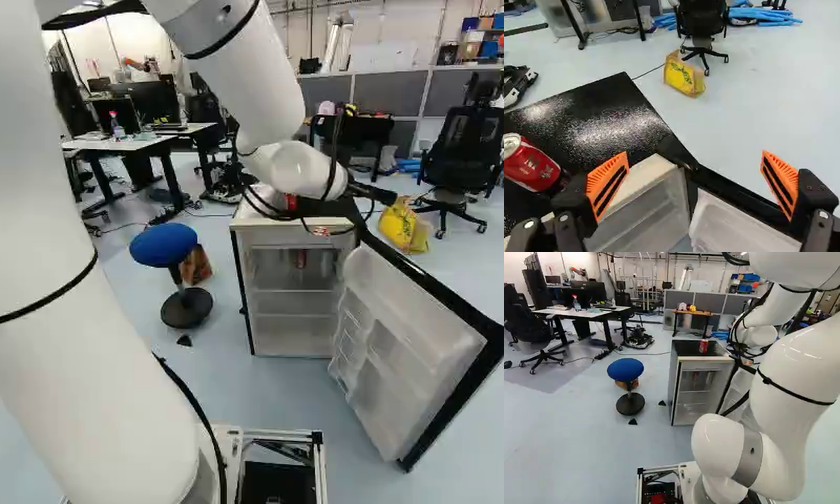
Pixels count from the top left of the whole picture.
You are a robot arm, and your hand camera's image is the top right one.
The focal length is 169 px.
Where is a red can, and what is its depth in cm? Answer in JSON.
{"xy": [525, 163], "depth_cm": 26.6}
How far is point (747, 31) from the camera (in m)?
2.782
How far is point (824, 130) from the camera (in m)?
1.402
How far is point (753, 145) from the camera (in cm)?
130.9
